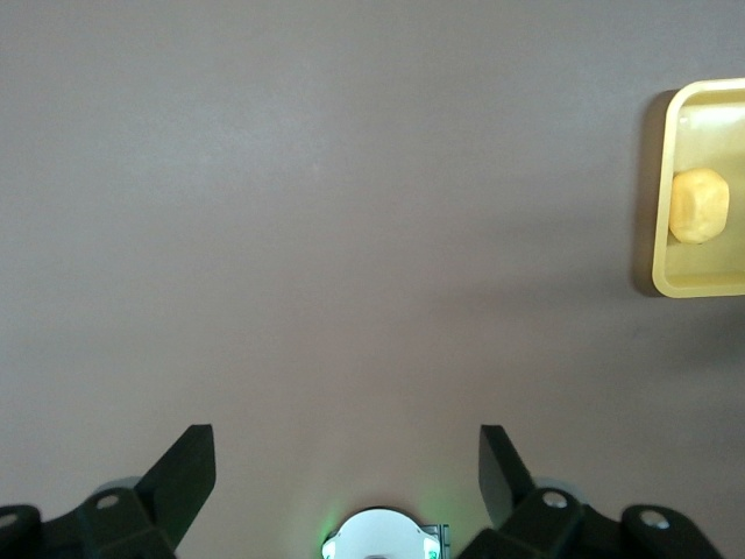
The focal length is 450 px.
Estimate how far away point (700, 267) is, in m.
0.60
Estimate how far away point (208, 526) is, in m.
0.74
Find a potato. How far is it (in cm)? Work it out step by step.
Location: (700, 197)
Edge pixels: (699, 168), (699, 242)
Span in the image = 242 - 168 = 74 px
Real span: about 9.2 cm
Depth = focal length * real span / span in the image = 450 * 9.2 / 74 = 55.9 cm
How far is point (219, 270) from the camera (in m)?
0.63
